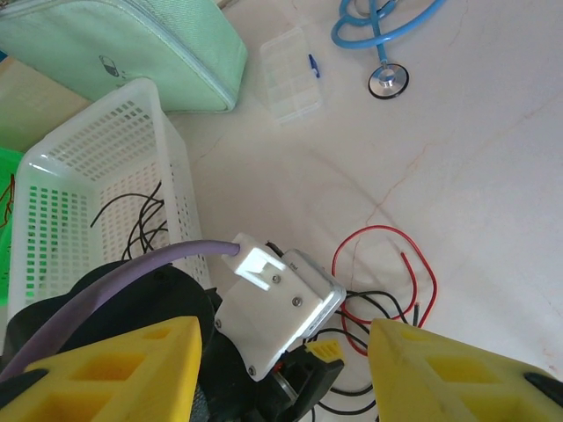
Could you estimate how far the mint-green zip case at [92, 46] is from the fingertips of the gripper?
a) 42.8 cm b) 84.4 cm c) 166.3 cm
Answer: a)
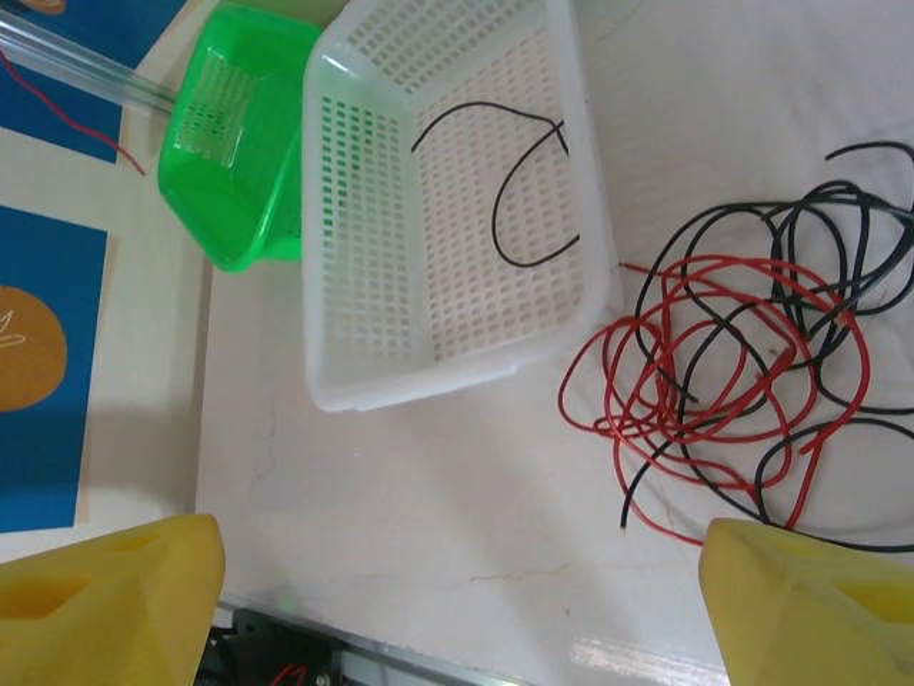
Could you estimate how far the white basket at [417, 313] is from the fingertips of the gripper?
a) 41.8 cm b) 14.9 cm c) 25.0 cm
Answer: a)
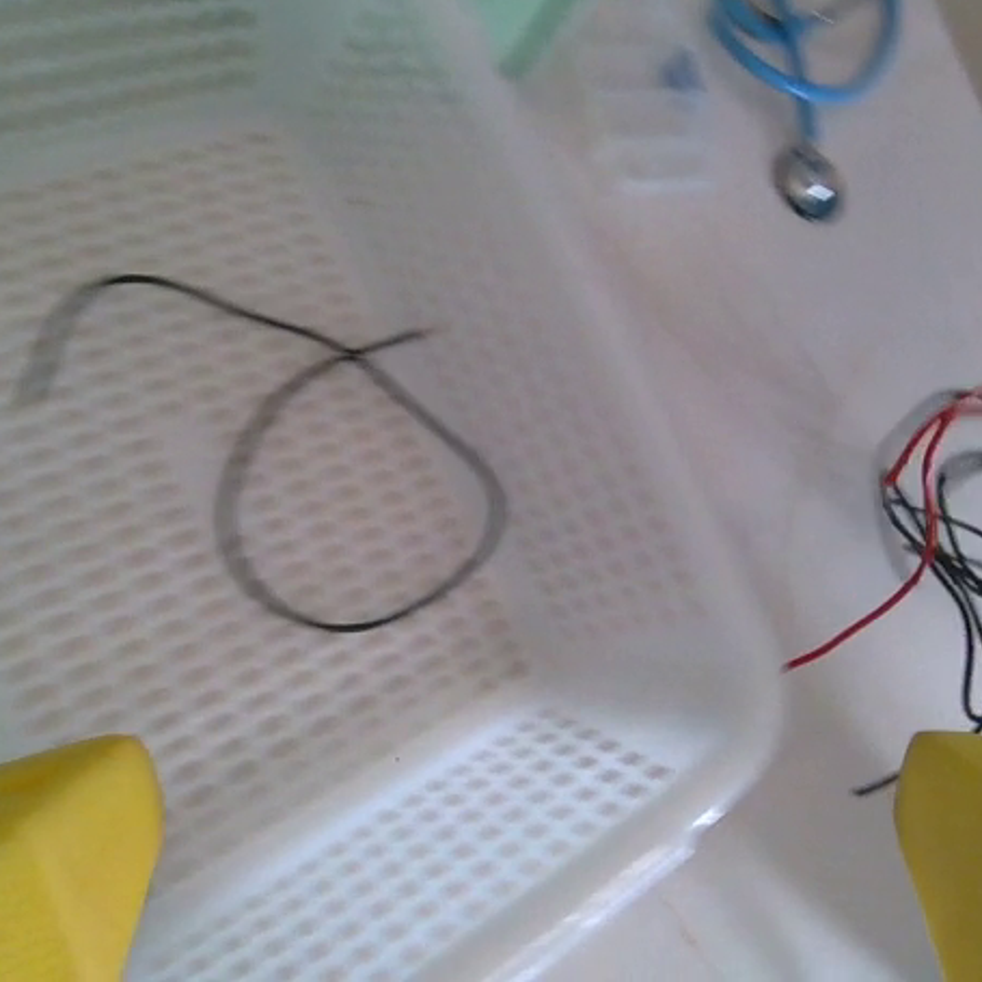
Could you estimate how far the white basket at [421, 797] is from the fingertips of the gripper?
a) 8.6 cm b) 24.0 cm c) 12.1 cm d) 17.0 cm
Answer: b)
